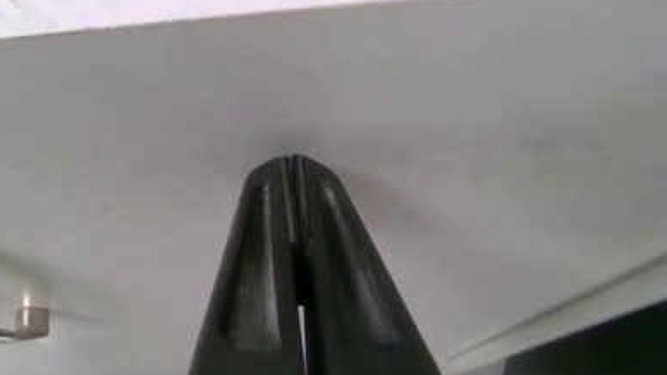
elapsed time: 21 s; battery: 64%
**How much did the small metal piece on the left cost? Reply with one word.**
Unknown

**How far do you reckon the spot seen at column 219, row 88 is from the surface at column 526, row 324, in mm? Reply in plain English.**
The spot seen at column 219, row 88 and the surface at column 526, row 324 sit about 270 millimeters from each other.

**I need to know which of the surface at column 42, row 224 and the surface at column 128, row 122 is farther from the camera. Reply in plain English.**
Of the surface at column 42, row 224 and the surface at column 128, row 122, the camera is farther from the surface at column 42, row 224.

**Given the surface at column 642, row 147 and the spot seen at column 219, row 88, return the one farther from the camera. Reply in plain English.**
Of the surface at column 642, row 147 and the spot seen at column 219, row 88, the more distant from the viewpoint is the surface at column 642, row 147.

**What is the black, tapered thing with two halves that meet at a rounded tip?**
It's a gripper with its two fingers closed together.

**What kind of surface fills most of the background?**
A plain, pale grey surface

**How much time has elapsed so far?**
21 seconds

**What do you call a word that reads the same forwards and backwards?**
A word that reads the same in both directions is called a palindrome.

